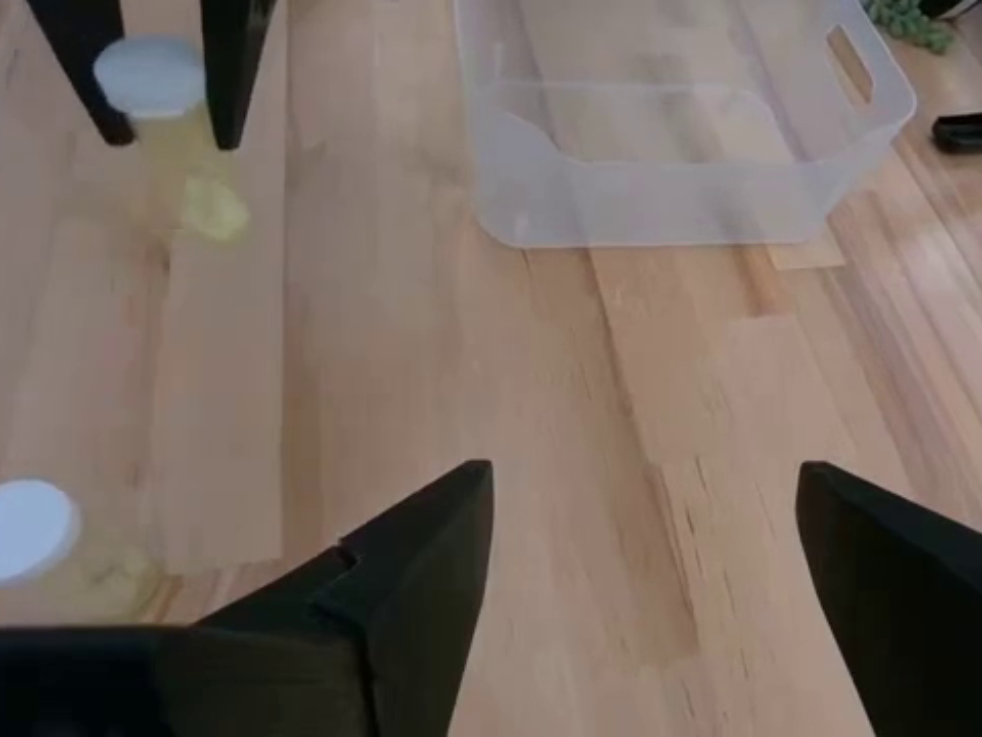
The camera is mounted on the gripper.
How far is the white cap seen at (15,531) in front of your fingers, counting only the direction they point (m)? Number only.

0.046

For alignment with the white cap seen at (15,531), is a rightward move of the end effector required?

No

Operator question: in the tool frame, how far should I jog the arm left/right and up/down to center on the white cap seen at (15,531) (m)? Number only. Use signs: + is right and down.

[-0.157, 0.040]

